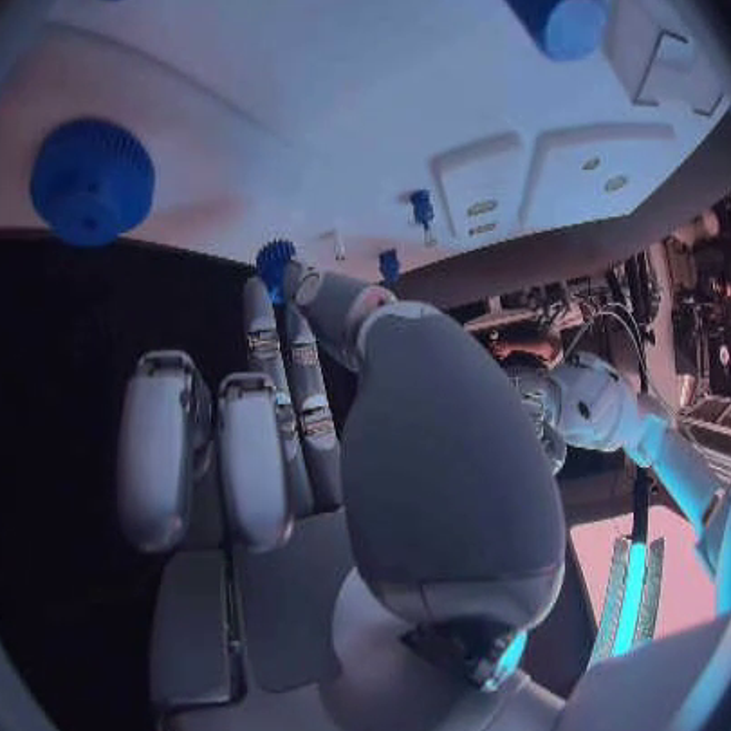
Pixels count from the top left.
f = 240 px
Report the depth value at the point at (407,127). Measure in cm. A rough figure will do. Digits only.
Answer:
9
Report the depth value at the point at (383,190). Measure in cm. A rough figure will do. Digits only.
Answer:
14
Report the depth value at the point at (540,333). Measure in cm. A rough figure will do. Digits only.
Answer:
134
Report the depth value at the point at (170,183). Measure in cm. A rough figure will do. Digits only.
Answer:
8
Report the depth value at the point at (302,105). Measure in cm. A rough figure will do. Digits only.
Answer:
7
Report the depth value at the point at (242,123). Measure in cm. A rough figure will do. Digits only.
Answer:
7
